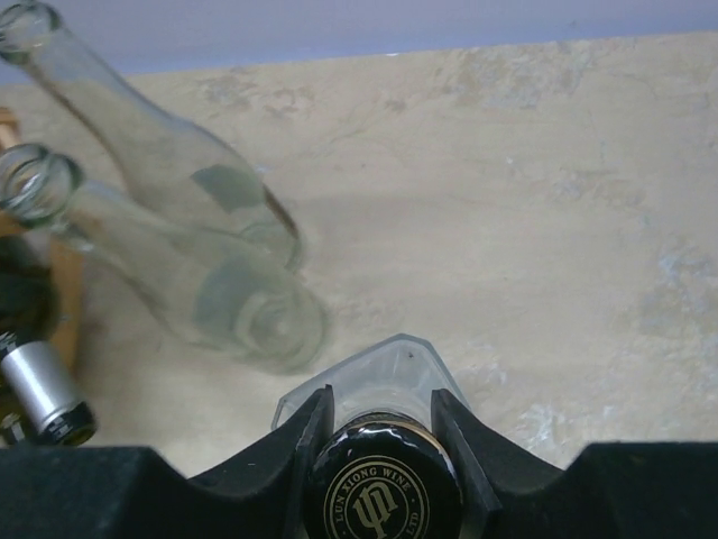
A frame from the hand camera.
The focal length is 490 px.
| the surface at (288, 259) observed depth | 18.5 in. |
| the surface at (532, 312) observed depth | 16.7 in. |
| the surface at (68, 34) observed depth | 9.1 in. |
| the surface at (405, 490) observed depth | 3.6 in. |
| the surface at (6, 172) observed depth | 7.4 in. |
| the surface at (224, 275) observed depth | 11.8 in. |
